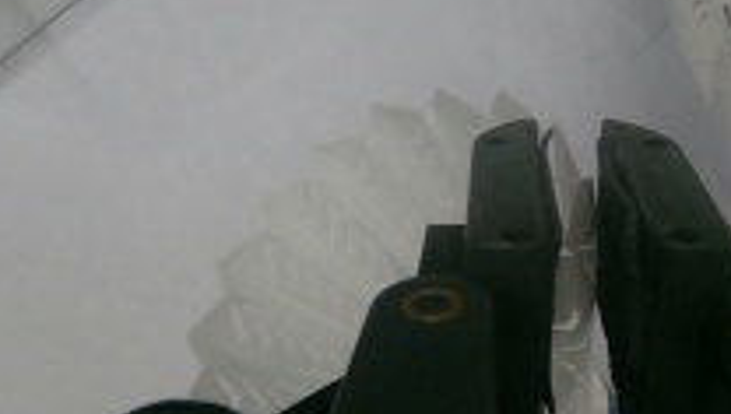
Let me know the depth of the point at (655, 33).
About 17.3 cm

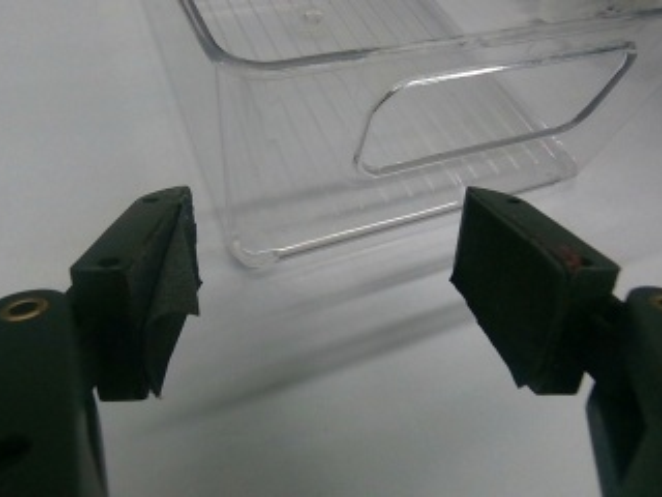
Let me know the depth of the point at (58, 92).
About 18.0 cm

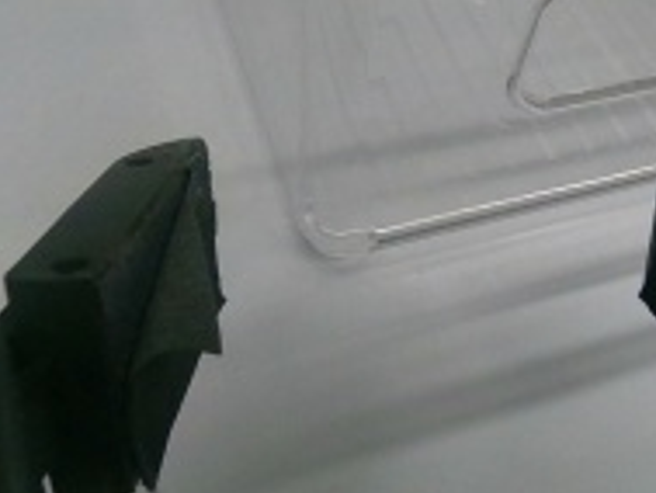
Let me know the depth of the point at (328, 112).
About 11.9 cm

